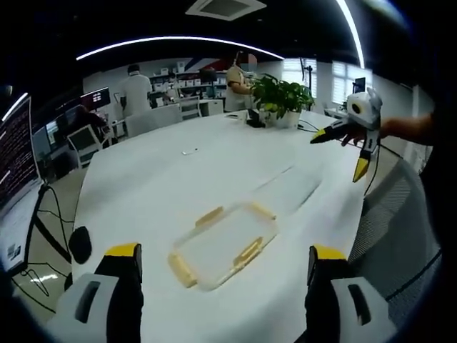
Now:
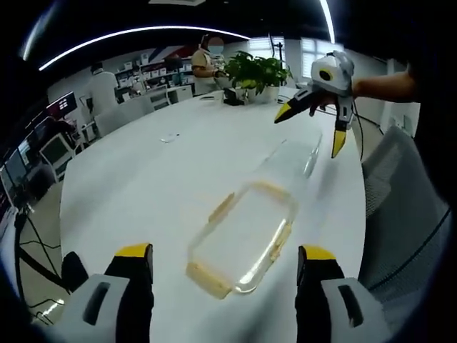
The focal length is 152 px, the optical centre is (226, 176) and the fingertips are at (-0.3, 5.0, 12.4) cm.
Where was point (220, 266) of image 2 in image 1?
[194, 263]
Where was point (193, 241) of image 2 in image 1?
[179, 240]
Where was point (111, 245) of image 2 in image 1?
[115, 232]
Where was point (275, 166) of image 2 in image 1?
[270, 191]
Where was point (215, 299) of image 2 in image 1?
[183, 286]
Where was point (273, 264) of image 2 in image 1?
[239, 272]
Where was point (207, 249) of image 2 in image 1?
[189, 248]
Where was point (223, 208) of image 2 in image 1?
[210, 218]
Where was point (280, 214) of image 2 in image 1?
[258, 233]
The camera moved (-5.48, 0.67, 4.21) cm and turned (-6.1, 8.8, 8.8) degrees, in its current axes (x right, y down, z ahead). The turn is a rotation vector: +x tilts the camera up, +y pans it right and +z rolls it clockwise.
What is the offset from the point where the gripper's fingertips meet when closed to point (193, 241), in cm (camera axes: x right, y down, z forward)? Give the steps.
Match in image 1: (179, 240)
Lens distortion: small
Without the rotation = (179, 240) rotated by (6.1, -8.8, -8.8) degrees = (164, 233)
Shift in x = 164 − 193 = -29 px
Pixels from centre = 164 − 226 = -62 px
Depth = (focal length × move right − pixels from centre × move ahead) ÷ shift = (152 × (-5.48) − (-62) × 4.21) ÷ (-29) = (-832.96 − (-261.02)) ÷ (-29) = -571.94 ÷ (-29) = 19.7 cm
Right of the camera ≈ -4.6 cm
Down from the camera ≈ 9.2 cm
Offset = (right, down, depth) − fingertips = (-4.6, 9.2, 19.7) − (-0.3, 5.0, 12.4) = (-4.3, 4.2, 7.3) cm
Between the fingers? no
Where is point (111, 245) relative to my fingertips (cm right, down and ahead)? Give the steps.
Match in image 1: (115, 232)
Lens distortion: too large to triangulate
Depth ≈ 18.8 cm
Right of the camera ≈ -20.3 cm
Down from the camera ≈ 12.1 cm
Offset = (right, down, depth) − fingertips = (-20.3, 12.1, 18.8) − (-0.3, 5.0, 12.4) = (-20.0, 7.1, 6.4) cm
Between the fingers? no
